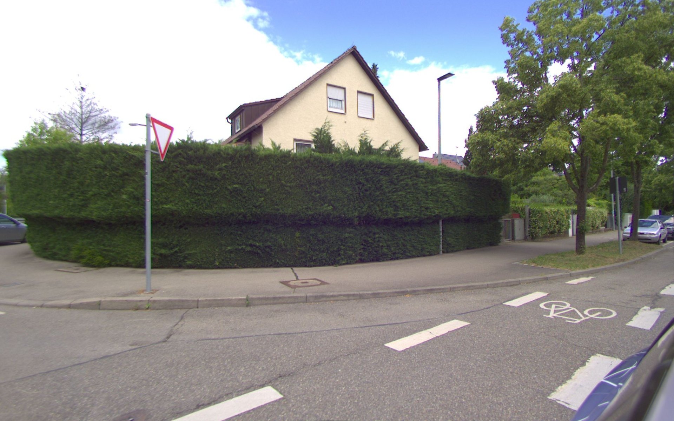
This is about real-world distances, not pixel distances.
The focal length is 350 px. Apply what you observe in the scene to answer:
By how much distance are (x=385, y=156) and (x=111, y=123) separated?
38.6 metres

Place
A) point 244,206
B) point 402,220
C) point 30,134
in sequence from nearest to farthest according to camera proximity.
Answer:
point 244,206 < point 402,220 < point 30,134

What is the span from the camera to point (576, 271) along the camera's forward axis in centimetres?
881

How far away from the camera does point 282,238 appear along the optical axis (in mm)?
8764

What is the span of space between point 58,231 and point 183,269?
13.7ft

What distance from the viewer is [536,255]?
11249 millimetres

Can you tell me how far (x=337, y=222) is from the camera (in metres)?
9.46

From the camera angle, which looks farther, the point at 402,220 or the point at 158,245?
the point at 402,220

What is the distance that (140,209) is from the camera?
319 inches

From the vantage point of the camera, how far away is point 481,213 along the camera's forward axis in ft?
45.1

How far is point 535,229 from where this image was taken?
17990 millimetres

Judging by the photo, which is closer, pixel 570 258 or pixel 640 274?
pixel 640 274

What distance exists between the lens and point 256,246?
8.49 m

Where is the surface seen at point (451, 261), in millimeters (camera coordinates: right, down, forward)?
(3435, 1528, 10079)

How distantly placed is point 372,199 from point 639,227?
16.0m

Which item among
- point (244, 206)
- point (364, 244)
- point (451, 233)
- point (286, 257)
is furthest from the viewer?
point (451, 233)

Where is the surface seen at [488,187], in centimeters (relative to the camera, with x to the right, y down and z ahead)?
(633, -73, 1411)

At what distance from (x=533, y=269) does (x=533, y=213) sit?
35.6 ft

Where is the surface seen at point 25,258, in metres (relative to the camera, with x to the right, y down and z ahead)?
(-8.59, 1.39, 9.73)

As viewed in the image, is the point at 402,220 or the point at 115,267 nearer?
the point at 115,267

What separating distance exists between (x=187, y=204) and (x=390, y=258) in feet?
18.9

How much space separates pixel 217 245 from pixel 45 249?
5282mm

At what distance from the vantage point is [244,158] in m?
8.25
